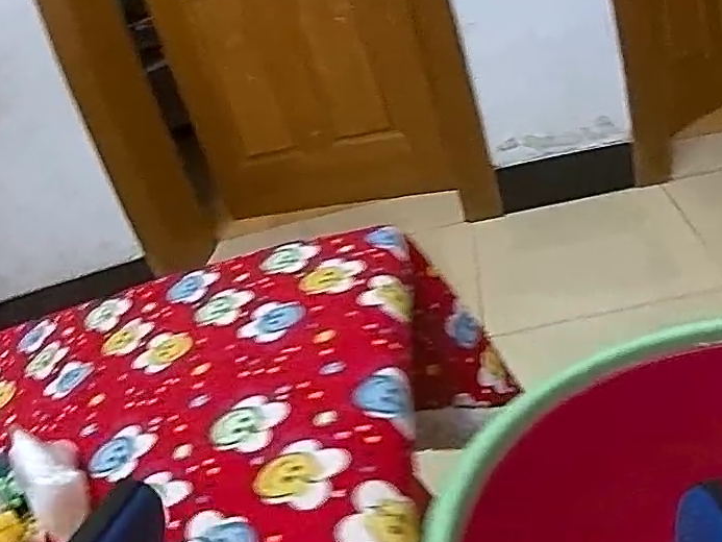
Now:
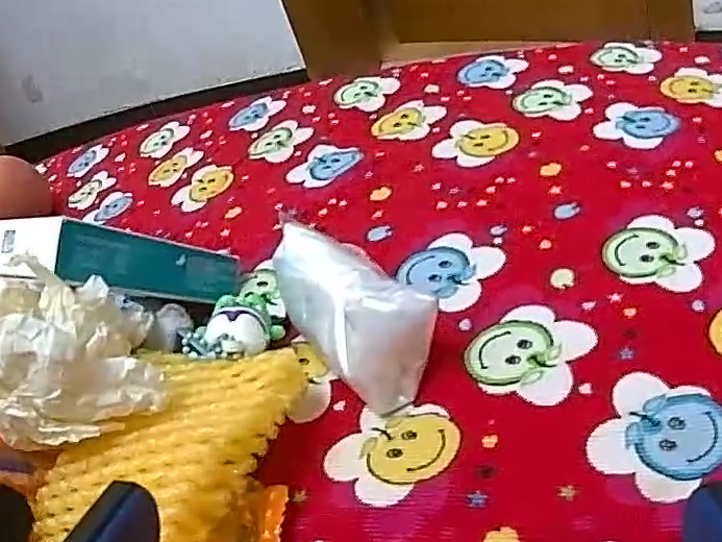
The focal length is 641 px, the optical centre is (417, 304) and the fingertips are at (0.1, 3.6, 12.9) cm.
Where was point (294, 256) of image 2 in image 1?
[19, 454]
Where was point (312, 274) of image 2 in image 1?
[25, 464]
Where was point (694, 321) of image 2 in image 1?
[250, 472]
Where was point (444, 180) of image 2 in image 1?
[135, 386]
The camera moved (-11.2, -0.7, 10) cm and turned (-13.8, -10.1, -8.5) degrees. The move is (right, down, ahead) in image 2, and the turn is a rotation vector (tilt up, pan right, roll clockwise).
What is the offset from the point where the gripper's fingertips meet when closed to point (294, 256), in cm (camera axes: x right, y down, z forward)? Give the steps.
Same point in image 1: (19, 454)
Lens distortion: too large to triangulate
Estimated depth ≈ 20.4 cm
Right of the camera = (x - centre x) × depth / focal length = (294 - 417) × 20.4 / 641 = -3.9 cm
Down from the camera = (y - centre y) × depth / focal length = (256 - 304) × 20.4 / 641 = -1.5 cm
Offset = (right, down, depth) - fingertips = (-3.9, -1.5, 20.4) - (0.1, 3.6, 12.9) = (-4.0, -5.1, 7.5) cm
Between the fingers? no
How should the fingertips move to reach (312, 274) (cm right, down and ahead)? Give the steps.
Same point in image 1: (25, 464)
Lens distortion: too large to triangulate
Estimated depth ≈ 19.6 cm
Right of the camera = (x - centre x) × depth / focal length = (312 - 417) × 19.6 / 641 = -3.2 cm
Down from the camera = (y - centre y) × depth / focal length = (274 - 304) × 19.6 / 641 = -0.9 cm
Offset = (right, down, depth) - fingertips = (-3.2, -0.9, 19.6) - (0.1, 3.6, 12.9) = (-3.3, -4.5, 6.7) cm
Between the fingers? no
